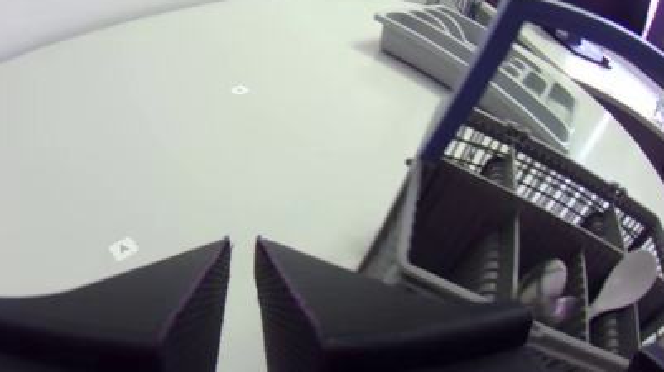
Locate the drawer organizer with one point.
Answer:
[437,35]

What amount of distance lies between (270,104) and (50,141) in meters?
0.230

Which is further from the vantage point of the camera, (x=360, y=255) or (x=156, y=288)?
(x=360, y=255)

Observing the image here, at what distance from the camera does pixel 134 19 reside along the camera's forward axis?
0.501 meters

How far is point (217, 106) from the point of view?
0.367 metres

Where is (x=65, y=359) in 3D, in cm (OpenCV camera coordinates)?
(-3.2, 2.4, 3.5)

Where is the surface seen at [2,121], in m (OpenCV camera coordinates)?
(-0.327, -0.060, 0.266)

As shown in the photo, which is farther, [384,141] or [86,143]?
[384,141]

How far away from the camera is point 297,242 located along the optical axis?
0.902 ft

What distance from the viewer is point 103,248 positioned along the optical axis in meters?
0.221

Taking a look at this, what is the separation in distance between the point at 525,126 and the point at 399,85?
190 mm

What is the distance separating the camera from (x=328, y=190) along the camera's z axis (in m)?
0.321

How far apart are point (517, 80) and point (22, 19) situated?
74.0cm

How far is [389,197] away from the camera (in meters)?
0.335

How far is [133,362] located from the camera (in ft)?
0.123

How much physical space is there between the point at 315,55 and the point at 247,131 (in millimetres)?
215

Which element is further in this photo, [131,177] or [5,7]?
[5,7]

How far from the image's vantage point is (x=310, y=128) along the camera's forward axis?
1.242 feet
